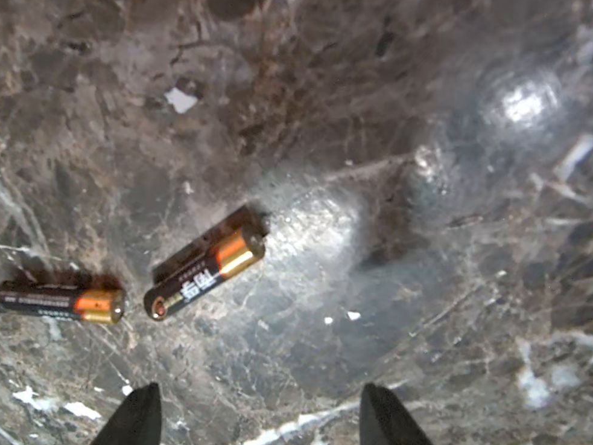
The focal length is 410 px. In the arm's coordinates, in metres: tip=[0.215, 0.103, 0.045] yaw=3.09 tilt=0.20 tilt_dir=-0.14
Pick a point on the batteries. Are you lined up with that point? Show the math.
Batteries: pixel (206, 272)
Going straight down, the gripper lands at: (276, 295)
Offset right in the image ≈ -0.019 m
Offset up in the image ≈ 0.014 m
Image right, in the arm's axes = (cos(yaw), sin(yaw)) = (cos(3.09), sin(3.09)) = (-0.999, 0.052)
Image up, in the arm's axes = (-sin(yaw), cos(yaw)) = (-0.052, -0.999)
Move = offset right × image right + offset up × image up = -0.019 × (-0.999, 0.052) + 0.014 × (-0.052, -0.999) = (0.018, -0.015) m
New position = tip + move = (0.215, 0.103) + (0.018, -0.015) = (0.233, 0.088) m
Length of the move = √(0.018² + (-0.015)²) = 0.023 m
Lined up (within 0.02 m)? 0.023 ≥ 0.02, so no
